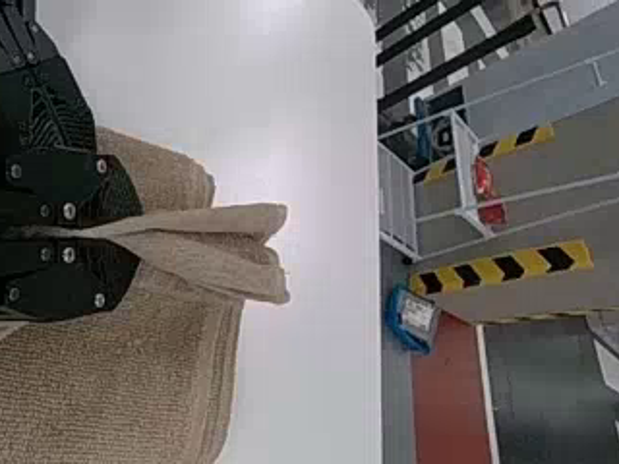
**Question:** In this picture, how far from the camera is the surface at x=604, y=376? Report lengths in cm. A rough figure will do. Answer in JSON.
**Answer:** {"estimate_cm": 533}

**Question:** What's the range from the camera to the surface at x=238, y=145? Report lengths in cm. A rough figure will do. Answer in JSON.
**Answer:** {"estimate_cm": 37}

**Question:** Tell me the distance between the camera and the surface at x=542, y=323. Report lengths in cm. A rough figure will do. Answer in JSON.
**Answer:** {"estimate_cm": 393}

